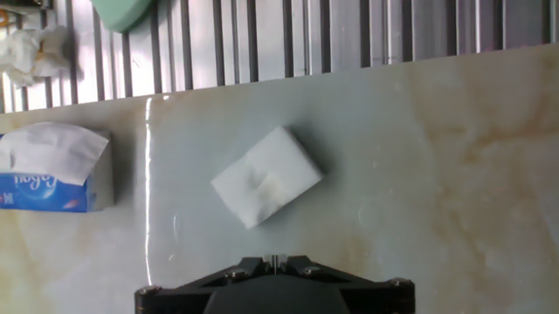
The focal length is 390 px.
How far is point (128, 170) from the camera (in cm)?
48.0
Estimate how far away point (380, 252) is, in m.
0.41
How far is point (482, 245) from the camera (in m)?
0.38
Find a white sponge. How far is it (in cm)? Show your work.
Position in the image: (274, 173)
Endpoints: (228, 206), (302, 151)
Span in the image = √((302 − 228)² + (206 − 151)²) = 92 px
Actual span ≈ 10.0 cm
Depth = focal length × actual span ÷ span in the image = 390 × 10.0 ÷ 92 = 42.4 cm
